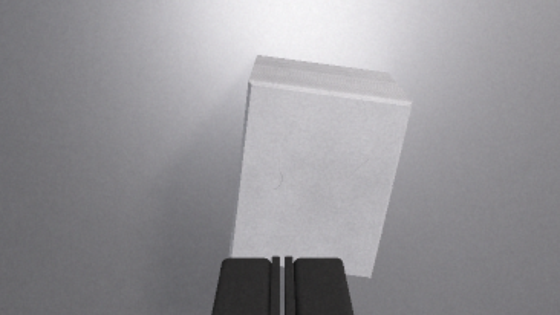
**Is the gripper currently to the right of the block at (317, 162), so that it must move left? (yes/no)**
no

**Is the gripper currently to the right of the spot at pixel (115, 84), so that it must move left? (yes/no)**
yes

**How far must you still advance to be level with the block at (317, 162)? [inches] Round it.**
3

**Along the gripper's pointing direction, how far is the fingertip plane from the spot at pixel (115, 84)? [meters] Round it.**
0.12

